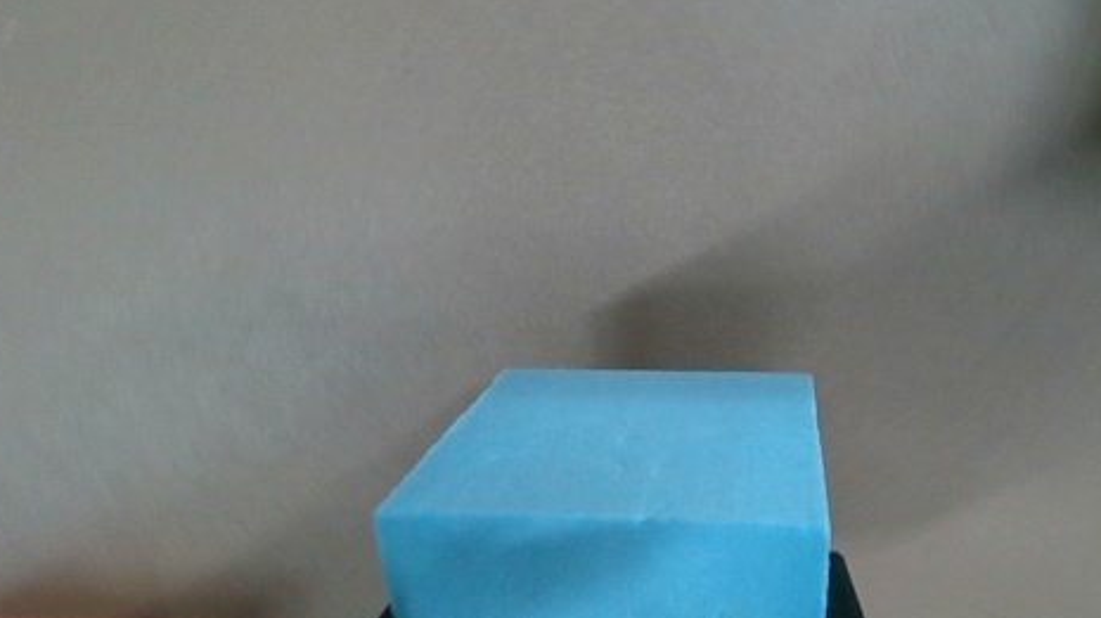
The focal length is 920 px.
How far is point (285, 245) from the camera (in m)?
0.207
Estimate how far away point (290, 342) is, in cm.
21.1
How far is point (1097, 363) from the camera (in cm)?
20.7
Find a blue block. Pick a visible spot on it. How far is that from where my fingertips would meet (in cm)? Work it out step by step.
Where the fingertips would meet: pixel (629, 593), depth ~ 16.4 cm
Blue block: pixel (607, 545), depth ~ 12.0 cm
Ahead = object depth - fingertip depth = 12.0 - 16.4 = -4.4 cm
Right of the fingertips ~ 0.0 cm
Down from the fingertips ~ -2.2 cm
Distance = sqrt(ahead**2 + right**2 + down**2) = sqrt((-4.4)**2 + 0.0**2 + (-2.2)**2) = 4.9 cm
